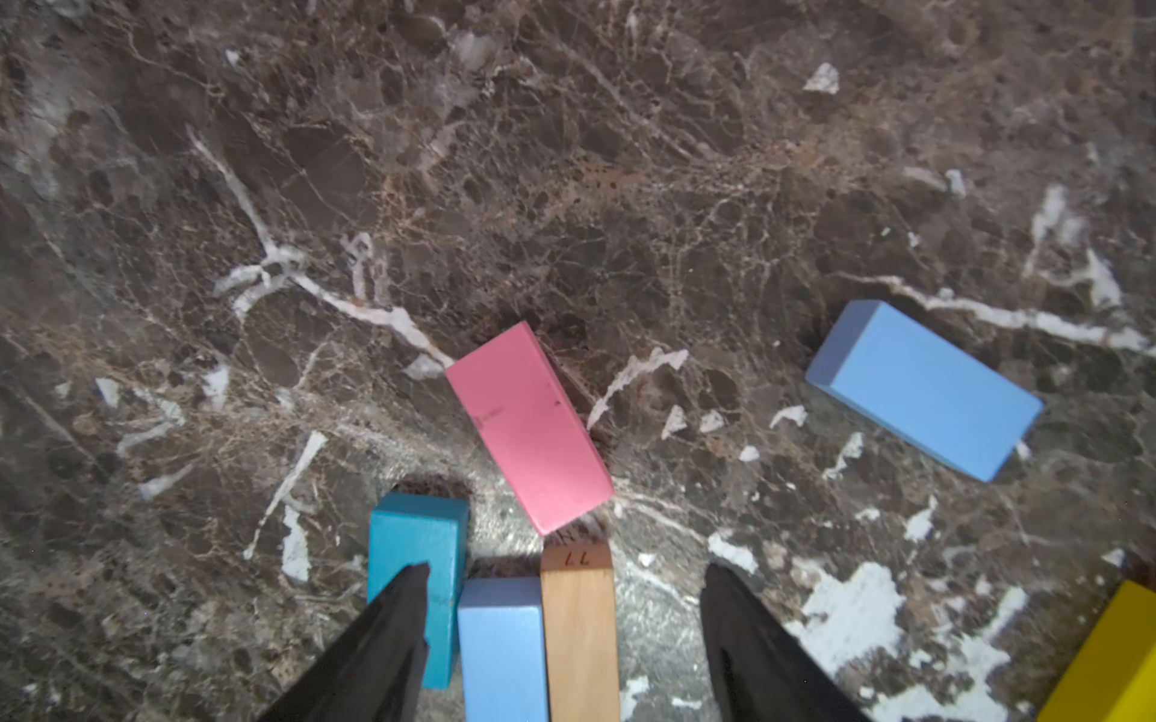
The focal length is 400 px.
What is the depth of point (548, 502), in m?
0.131
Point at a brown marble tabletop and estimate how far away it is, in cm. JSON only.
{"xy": [562, 157], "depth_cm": 13.2}
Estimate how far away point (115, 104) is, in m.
0.132
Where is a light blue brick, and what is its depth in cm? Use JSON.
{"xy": [499, 644], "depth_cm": 13.8}
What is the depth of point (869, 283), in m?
0.134
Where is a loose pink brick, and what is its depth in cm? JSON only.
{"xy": [528, 428], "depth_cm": 12.8}
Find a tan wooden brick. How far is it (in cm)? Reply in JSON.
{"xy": [579, 632], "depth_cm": 13.6}
